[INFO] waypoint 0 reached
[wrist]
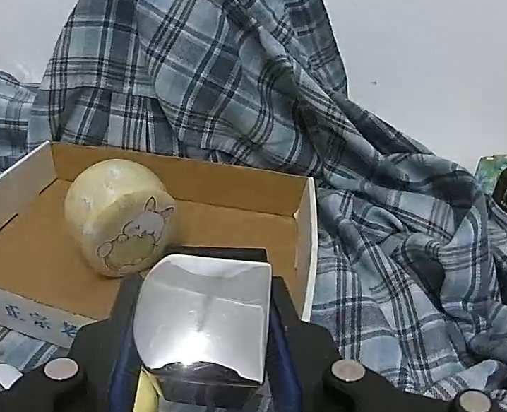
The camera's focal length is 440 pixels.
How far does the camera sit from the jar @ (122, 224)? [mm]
260 mm
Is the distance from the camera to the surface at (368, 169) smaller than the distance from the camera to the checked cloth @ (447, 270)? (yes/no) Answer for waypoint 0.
No
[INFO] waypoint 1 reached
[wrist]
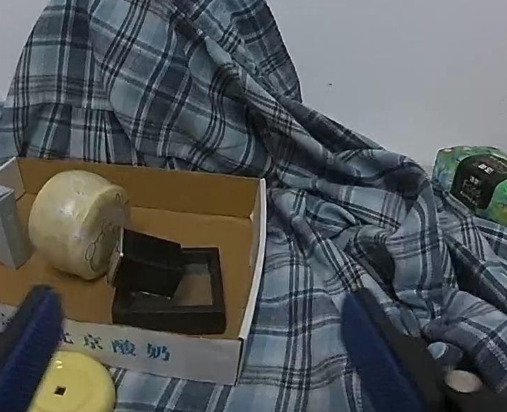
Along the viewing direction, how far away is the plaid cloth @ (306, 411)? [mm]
217 mm
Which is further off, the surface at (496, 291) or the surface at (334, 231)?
The surface at (334, 231)
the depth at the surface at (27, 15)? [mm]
461 mm
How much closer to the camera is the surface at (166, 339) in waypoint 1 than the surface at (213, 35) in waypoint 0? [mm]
110 mm
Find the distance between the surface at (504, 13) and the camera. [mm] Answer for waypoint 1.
428 mm
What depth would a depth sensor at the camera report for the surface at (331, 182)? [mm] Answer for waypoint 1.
360 mm
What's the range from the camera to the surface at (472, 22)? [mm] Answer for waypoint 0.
418 mm
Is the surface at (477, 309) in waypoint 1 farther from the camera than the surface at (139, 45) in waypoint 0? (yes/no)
No
